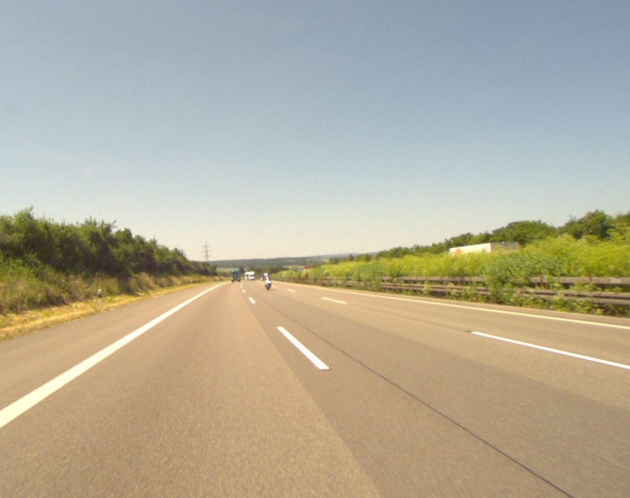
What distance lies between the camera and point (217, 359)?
857cm

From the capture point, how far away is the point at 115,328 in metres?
14.0

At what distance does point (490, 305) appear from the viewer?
20.1 m

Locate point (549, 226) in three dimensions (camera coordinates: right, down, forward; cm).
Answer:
(2654, -239, 6027)

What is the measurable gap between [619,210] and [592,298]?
136ft

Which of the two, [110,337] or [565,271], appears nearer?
[110,337]

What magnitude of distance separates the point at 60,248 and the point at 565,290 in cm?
3113

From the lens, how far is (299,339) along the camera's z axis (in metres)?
11.3

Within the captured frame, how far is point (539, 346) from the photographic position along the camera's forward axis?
1051cm

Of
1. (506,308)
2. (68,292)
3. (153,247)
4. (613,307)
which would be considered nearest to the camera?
(613,307)

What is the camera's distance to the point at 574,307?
592 inches

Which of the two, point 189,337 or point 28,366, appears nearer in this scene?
point 28,366

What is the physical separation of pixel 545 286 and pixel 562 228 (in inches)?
1733

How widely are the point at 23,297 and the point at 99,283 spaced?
1328 centimetres

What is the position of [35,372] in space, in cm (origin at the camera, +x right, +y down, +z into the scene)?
(-513, 225, 719)

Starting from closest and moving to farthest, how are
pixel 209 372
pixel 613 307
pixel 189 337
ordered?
1. pixel 209 372
2. pixel 189 337
3. pixel 613 307

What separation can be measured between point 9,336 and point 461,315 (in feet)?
49.6

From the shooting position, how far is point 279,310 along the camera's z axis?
67.2 ft

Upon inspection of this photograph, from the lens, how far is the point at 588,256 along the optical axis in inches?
620

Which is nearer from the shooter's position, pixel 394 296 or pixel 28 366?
pixel 28 366

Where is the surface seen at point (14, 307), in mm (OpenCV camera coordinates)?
(-13249, 2514, 17260)

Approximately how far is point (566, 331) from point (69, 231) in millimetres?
31749

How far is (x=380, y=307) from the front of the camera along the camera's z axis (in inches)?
849
